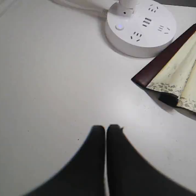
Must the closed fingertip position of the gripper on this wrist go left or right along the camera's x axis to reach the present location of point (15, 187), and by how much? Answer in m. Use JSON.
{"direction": "left", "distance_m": 0.115}

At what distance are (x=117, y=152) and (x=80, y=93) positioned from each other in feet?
1.119

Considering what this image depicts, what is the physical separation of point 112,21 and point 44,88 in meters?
0.189

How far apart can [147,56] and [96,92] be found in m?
0.133

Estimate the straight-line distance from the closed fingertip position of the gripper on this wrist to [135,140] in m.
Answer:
0.281

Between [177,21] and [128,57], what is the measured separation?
0.540 feet

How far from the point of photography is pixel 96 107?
0.417m

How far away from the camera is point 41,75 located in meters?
0.438

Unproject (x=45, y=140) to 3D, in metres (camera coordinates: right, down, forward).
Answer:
(-0.081, 0.064, 0.381)

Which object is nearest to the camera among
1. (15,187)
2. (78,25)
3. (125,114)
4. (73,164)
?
(73,164)

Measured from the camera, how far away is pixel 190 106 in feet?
1.402

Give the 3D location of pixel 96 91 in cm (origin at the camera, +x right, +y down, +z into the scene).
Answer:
(-0.3, -1.1, 43.2)

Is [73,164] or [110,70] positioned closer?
[73,164]

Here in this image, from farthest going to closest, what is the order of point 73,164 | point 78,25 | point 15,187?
1. point 78,25
2. point 15,187
3. point 73,164

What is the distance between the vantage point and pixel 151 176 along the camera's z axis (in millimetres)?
73

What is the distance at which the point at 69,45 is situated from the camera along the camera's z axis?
479 millimetres

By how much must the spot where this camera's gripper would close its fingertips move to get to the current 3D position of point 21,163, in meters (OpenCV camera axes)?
(-0.113, 0.072, 0.237)

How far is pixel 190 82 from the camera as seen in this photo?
1.498ft

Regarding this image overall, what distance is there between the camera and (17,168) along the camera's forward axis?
0.358m

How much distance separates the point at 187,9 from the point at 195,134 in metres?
0.313

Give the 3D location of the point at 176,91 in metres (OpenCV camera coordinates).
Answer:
(0.133, -0.011, 0.412)

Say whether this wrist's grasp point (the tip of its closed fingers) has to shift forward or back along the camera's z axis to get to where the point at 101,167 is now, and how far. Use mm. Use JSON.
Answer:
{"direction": "back", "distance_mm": 43}

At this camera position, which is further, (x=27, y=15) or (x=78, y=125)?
(x=27, y=15)

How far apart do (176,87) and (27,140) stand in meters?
0.258

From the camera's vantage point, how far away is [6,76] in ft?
1.414

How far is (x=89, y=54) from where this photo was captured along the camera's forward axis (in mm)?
472
